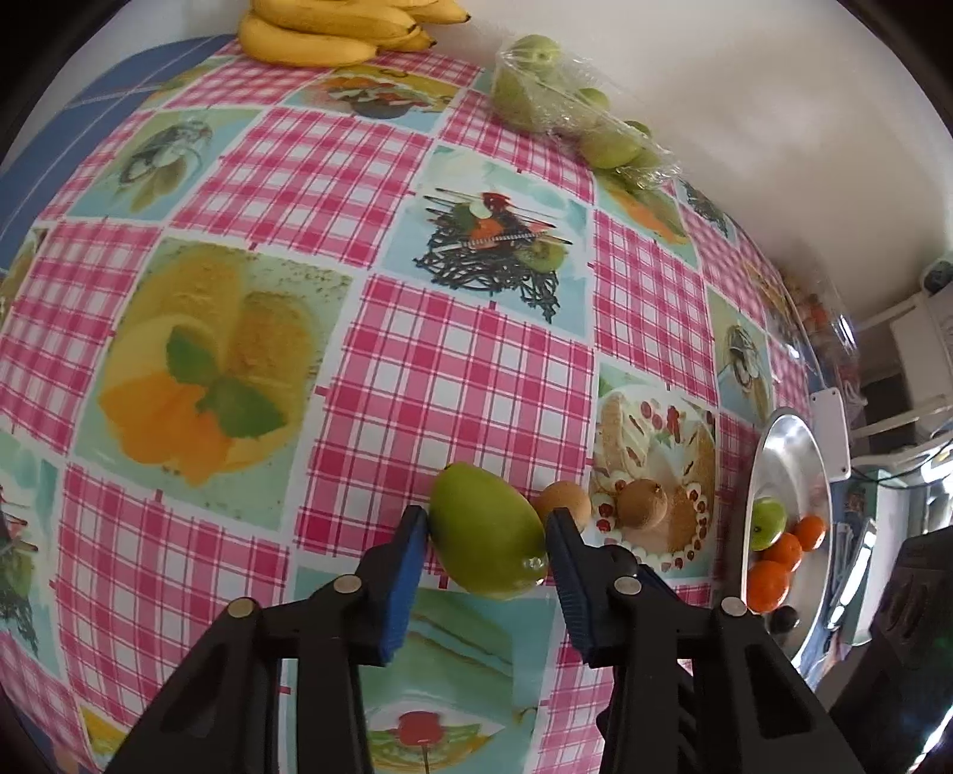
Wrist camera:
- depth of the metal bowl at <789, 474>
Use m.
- Depth: 0.259 m.
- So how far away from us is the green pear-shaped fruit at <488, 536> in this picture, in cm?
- It's roughly 11.1 cm from the lens.
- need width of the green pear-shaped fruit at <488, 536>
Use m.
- My estimate is 0.035 m.
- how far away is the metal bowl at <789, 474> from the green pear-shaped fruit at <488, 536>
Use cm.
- My estimate is 33.1 cm.
